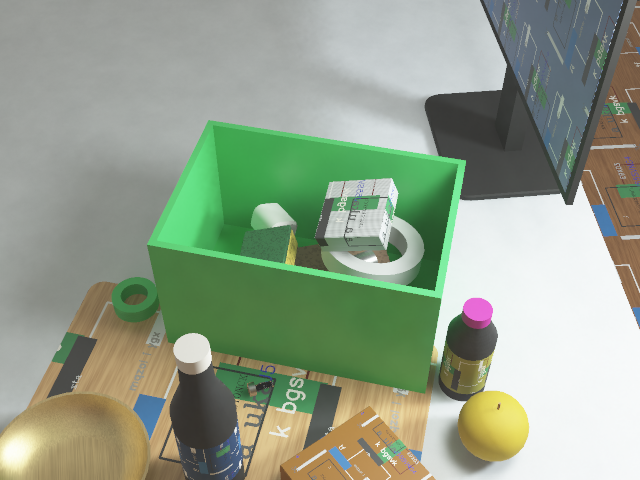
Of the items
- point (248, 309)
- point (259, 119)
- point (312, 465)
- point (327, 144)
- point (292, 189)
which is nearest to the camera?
point (312, 465)

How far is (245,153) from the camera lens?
1020 millimetres

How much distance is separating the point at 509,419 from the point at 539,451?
0.254 ft

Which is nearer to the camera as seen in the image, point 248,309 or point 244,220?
point 248,309

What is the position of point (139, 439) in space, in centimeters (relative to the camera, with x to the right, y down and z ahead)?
(-18.6, 20.5, 88.9)

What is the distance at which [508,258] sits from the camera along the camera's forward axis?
1.088 meters

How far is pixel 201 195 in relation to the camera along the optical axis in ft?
3.288

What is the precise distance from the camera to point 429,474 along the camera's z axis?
2.791 feet

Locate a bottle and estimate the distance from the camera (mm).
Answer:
[468,350], 880 mm

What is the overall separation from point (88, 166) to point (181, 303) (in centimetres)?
35.8

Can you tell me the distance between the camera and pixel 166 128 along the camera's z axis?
4.114ft

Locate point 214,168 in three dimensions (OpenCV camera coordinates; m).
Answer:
(-0.126, -0.086, 1.035)

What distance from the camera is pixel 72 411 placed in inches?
36.08

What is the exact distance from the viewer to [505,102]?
1.184 meters

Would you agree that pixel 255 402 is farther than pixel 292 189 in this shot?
No

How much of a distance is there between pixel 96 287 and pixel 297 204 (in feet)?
0.872

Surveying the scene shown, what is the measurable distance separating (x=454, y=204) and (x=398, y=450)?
26.1 cm

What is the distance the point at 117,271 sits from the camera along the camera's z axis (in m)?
1.072
